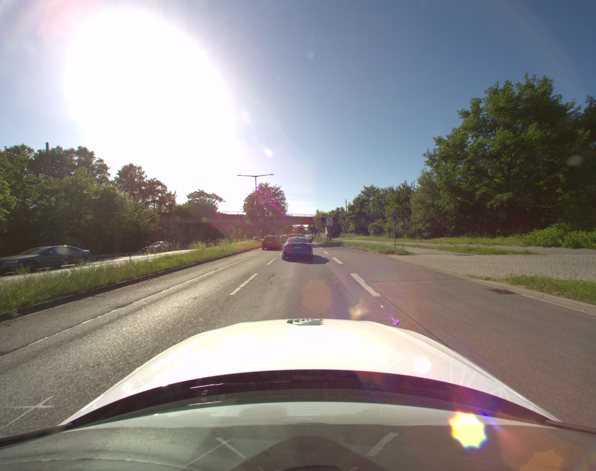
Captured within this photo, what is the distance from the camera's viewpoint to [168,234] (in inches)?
1584

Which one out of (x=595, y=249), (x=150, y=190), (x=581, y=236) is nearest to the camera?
(x=595, y=249)

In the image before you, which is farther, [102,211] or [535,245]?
[102,211]

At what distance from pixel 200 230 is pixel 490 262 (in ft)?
174

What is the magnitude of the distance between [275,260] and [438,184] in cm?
1611

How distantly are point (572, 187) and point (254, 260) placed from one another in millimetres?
21176

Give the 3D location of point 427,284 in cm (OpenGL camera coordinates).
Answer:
(368, -145, -658)

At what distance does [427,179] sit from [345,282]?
21505mm

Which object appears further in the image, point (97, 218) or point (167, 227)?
point (167, 227)

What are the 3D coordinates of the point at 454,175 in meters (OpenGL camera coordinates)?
(12.91, 4.92, -18.87)

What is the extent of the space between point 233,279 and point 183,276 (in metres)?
2.46

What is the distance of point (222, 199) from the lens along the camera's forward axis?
73.2m

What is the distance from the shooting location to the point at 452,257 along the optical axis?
11.4 m

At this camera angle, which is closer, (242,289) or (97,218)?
(242,289)

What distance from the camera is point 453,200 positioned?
63.5 ft

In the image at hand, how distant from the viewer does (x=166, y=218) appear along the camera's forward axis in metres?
40.1

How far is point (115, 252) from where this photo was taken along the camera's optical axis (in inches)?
1121

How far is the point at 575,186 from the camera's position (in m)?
14.4

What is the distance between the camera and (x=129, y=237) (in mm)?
29243

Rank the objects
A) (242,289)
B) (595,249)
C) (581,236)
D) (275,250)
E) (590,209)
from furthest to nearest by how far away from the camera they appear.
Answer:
(275,250)
(590,209)
(581,236)
(595,249)
(242,289)

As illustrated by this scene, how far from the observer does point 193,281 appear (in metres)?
7.69

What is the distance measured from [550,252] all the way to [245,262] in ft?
49.7

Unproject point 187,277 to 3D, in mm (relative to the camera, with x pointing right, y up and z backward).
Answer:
(-4489, -1647, -8693)
